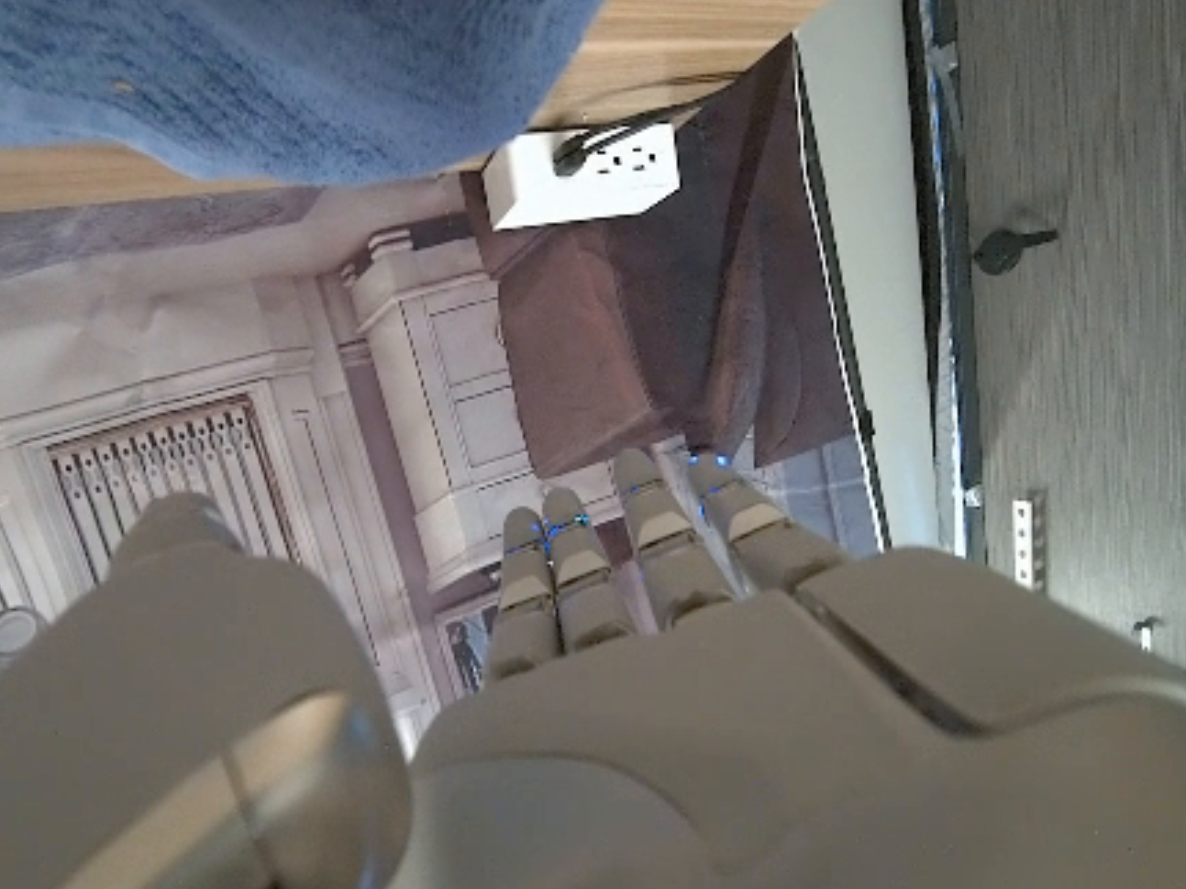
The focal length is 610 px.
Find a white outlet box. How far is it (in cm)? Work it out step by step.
Pixel: (628, 174)
Opposite edges: (486, 184), (675, 163)
Span in pixels = √((675 − 486)² + (184 − 163)²) = 190 px
Physical span ≈ 14.8 cm
Distance = focal length × physical span ÷ span in pixels = 610 × 14.8 ÷ 190 = 47.5 cm
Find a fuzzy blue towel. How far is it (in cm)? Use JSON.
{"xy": [147, 56], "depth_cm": 15.0}
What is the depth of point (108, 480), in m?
0.44
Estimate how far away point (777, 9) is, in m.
0.35
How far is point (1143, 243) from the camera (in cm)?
122.4
